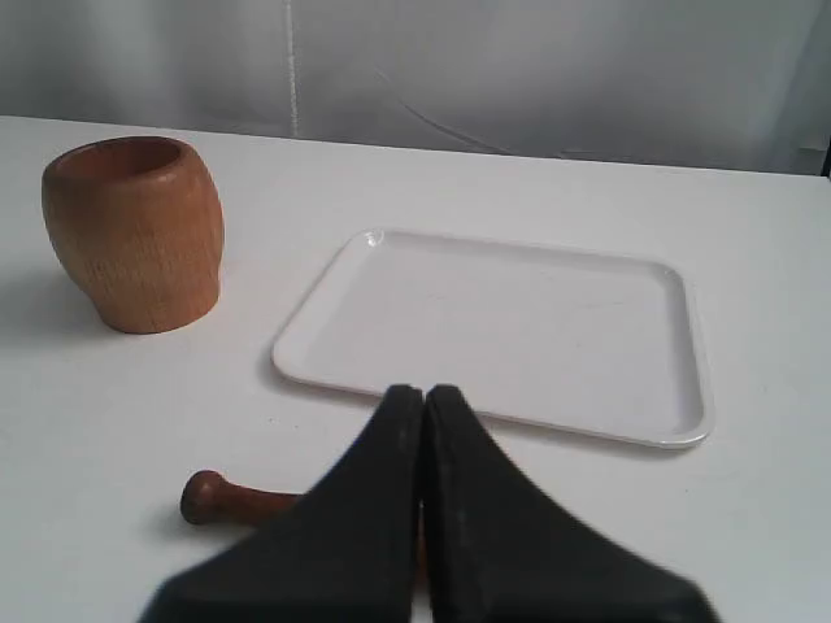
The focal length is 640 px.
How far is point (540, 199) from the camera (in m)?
0.62
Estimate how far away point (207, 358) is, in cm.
41.6
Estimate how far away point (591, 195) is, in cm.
62.8
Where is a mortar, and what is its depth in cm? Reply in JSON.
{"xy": [133, 235], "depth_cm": 38.7}
